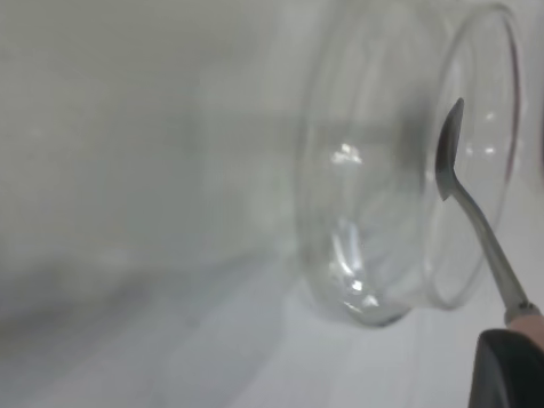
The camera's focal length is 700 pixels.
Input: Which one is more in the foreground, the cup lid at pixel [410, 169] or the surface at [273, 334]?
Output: The surface at [273, 334].
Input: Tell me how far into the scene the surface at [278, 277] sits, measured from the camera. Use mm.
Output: 161 millimetres.
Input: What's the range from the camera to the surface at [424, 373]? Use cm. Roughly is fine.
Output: 27 centimetres.
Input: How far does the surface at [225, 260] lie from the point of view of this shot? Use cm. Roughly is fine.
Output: 14 centimetres.
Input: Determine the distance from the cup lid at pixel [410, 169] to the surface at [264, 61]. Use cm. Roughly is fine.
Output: 9 centimetres.
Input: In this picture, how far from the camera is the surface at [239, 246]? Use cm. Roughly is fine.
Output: 15 centimetres.
